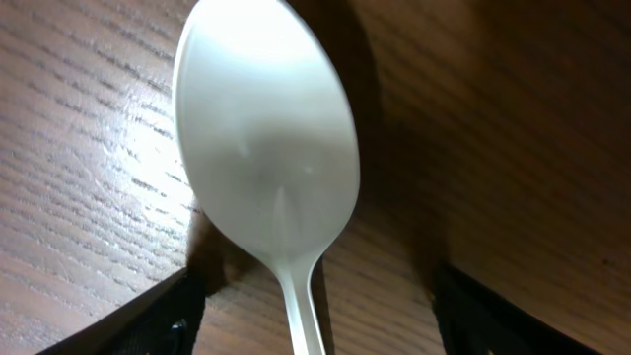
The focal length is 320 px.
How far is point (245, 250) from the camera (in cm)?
9.2
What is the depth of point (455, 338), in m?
0.083
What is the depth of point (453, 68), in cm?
7.1
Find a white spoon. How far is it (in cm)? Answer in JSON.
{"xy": [266, 128], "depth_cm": 7.1}
